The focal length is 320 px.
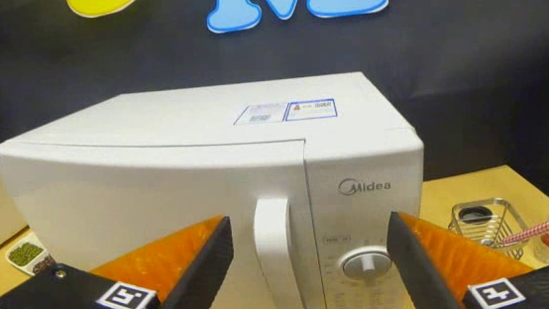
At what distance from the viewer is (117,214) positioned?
0.223m

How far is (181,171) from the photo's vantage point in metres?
0.195

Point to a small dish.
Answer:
(28, 255)

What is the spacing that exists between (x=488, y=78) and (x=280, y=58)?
380 millimetres

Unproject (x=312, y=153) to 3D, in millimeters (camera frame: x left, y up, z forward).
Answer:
(-21, 1, 182)

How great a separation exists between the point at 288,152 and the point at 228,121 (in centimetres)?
9.6

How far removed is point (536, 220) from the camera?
327 mm

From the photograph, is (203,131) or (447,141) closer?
(203,131)

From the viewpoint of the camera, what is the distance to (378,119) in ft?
0.730

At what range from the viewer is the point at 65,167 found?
0.212 m

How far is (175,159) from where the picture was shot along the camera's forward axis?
0.642 ft

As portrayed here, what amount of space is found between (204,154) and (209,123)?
74mm

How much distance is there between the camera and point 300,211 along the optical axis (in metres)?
0.200

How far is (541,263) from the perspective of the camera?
0.847ft

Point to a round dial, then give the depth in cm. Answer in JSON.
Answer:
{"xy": [367, 262], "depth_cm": 21.4}

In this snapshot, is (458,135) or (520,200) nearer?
(520,200)

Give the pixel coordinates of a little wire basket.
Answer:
(489, 220)

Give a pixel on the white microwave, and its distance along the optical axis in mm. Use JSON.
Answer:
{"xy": [210, 196], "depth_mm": 202}

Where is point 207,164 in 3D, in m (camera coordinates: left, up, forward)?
(0.040, -0.008, 0.193)

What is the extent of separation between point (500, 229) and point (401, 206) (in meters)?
0.243

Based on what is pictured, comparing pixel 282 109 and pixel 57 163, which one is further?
pixel 282 109
